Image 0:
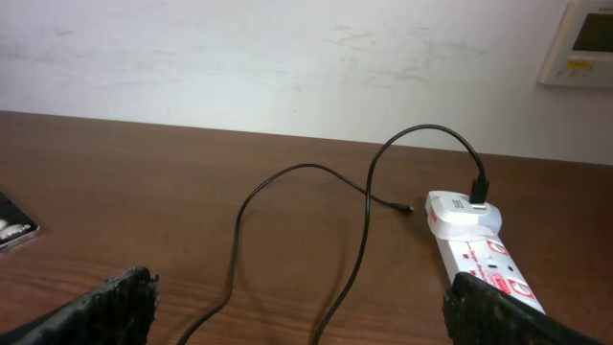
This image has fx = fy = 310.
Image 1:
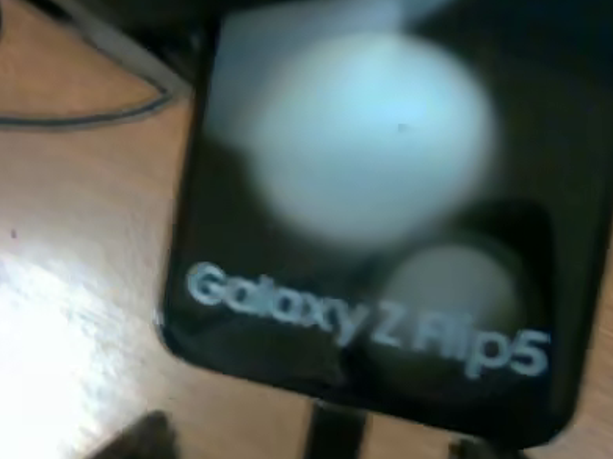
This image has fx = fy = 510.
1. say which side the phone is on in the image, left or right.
right
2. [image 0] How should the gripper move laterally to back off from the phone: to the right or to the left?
right
